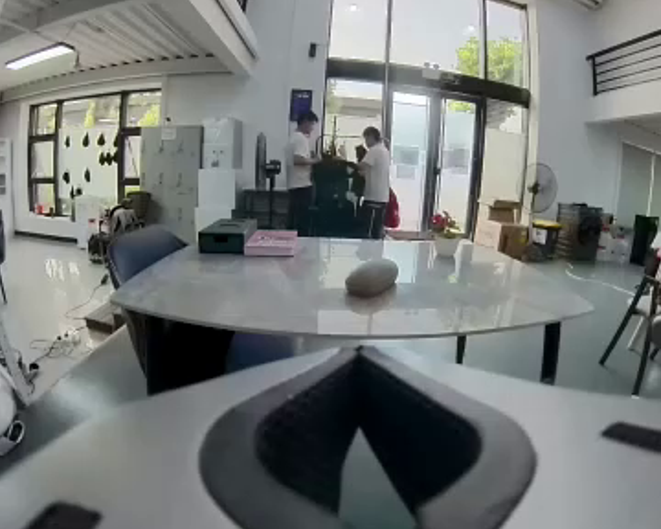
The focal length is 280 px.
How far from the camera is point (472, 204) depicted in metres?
4.120

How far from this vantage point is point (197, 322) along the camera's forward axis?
0.519 metres

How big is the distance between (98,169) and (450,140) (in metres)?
5.770

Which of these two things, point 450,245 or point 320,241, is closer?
point 450,245

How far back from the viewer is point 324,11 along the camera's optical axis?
9.606ft

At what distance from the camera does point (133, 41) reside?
232.7 cm

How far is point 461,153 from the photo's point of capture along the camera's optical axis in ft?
12.919

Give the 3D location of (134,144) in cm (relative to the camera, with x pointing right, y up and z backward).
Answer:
(-308.6, 174.1, -359.4)

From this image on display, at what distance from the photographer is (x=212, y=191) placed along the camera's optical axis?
325.5cm

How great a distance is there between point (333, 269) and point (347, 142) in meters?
3.291

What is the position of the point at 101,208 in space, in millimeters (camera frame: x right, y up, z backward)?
(-3494, 715, -3554)

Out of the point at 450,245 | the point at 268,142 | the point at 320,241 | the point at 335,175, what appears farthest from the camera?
the point at 268,142

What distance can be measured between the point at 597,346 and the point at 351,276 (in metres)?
2.094

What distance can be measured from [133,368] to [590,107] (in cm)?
683.2

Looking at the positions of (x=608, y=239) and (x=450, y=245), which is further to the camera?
(x=608, y=239)

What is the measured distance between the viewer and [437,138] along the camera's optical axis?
385.4cm

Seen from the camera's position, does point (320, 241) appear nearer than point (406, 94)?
Yes

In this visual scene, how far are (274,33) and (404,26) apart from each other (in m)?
2.029

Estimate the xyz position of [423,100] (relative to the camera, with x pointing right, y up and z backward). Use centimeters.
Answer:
(143.4, 253.8, -367.1)

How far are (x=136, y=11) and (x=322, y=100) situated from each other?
2432 millimetres

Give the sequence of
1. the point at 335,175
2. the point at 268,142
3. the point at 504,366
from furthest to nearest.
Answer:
the point at 268,142 > the point at 335,175 > the point at 504,366

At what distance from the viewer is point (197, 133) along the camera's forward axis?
3116 mm

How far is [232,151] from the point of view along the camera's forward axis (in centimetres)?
322.7
